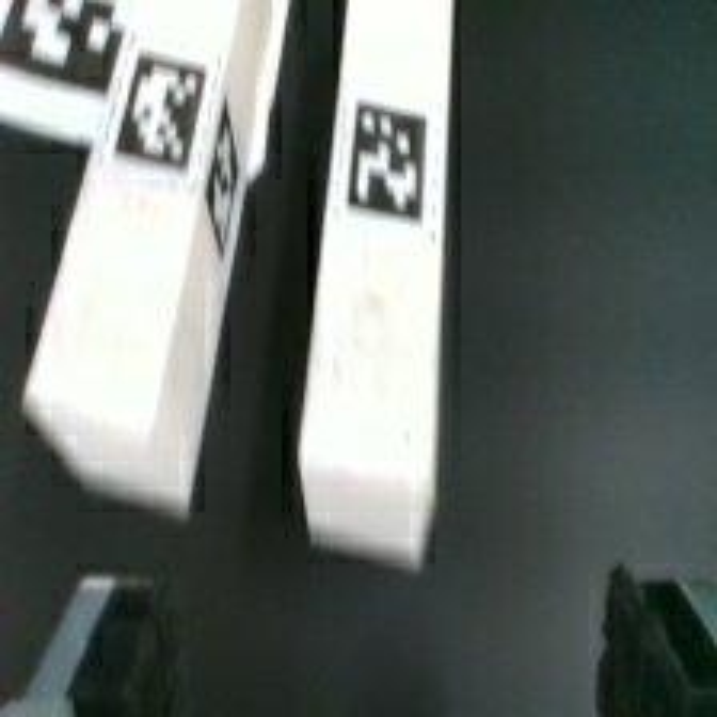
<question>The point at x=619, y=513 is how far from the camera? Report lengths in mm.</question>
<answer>about 145 mm</answer>
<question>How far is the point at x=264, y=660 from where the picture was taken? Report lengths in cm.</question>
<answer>about 13.1 cm</answer>
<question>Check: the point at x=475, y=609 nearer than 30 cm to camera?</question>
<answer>yes</answer>
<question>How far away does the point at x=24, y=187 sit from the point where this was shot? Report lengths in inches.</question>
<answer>about 6.8 in</answer>
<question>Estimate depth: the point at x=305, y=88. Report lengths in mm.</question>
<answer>about 186 mm</answer>
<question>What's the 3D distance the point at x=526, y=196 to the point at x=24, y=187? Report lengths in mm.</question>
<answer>about 171 mm</answer>
